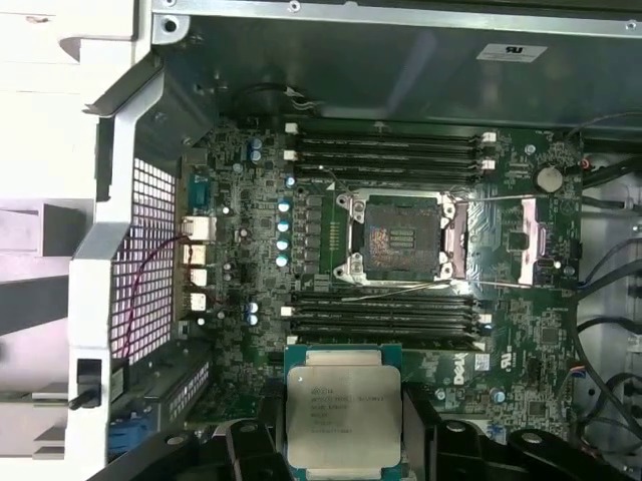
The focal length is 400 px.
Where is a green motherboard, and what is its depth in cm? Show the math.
Pixel: (422, 237)
Edges: (206, 270), (574, 287)
Size in the image = √((574 − 206)² + (287 − 270)²) = 368 px
Actual size ≈ 28.7 cm
Distance = focal length × actual size ÷ size in the image = 400 × 28.7 ÷ 368 = 31.2 cm
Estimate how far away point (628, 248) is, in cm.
33.0
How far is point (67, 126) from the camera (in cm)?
32.1
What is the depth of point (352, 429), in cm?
14.3
